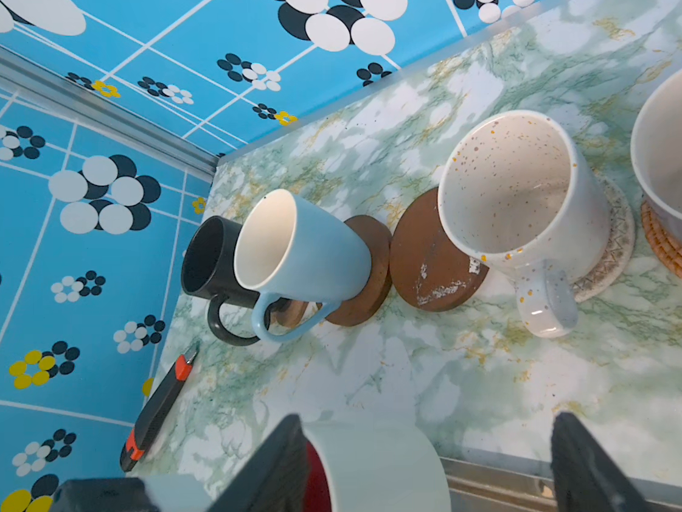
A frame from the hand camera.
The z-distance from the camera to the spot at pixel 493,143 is 10.0 in.
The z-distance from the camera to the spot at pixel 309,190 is 21.9 in.
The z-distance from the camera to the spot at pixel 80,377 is 28.7 in.
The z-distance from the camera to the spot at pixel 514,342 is 11.7 in.
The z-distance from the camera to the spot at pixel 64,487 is 6.9 in.
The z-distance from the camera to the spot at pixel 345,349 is 16.8 in.
